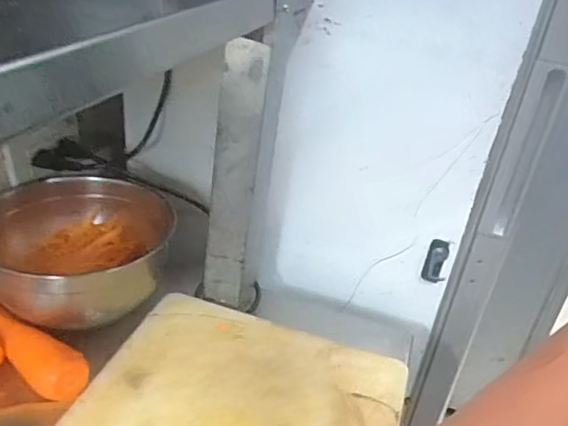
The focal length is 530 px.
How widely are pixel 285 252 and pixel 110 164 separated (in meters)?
0.26

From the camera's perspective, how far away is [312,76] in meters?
0.63

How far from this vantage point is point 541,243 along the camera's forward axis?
127.0 cm

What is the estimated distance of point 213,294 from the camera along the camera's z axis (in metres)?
0.67

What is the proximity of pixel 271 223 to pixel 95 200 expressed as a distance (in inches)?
9.16

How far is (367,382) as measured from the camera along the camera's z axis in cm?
57.5

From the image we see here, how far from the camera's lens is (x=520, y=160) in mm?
592

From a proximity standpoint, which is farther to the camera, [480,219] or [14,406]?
[480,219]

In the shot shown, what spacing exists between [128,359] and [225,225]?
174mm

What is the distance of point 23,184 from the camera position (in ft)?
2.23

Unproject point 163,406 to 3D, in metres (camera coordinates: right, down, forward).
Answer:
(-0.117, 0.188, 0.525)

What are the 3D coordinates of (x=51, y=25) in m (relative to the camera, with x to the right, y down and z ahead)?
(-0.203, -0.164, 0.479)

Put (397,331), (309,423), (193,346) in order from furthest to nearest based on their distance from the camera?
(397,331), (193,346), (309,423)

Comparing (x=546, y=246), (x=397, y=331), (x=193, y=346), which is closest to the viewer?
(x=193, y=346)

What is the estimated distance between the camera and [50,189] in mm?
692

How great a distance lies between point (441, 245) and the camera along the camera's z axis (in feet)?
2.23

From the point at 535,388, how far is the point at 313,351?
31.1cm

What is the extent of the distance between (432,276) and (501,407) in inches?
15.61

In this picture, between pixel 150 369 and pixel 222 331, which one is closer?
pixel 150 369

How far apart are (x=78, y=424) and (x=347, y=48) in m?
0.48

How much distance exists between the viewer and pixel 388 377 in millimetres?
582

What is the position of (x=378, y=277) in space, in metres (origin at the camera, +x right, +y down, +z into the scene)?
(0.132, 0.091, 0.740)

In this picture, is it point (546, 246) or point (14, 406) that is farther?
point (546, 246)
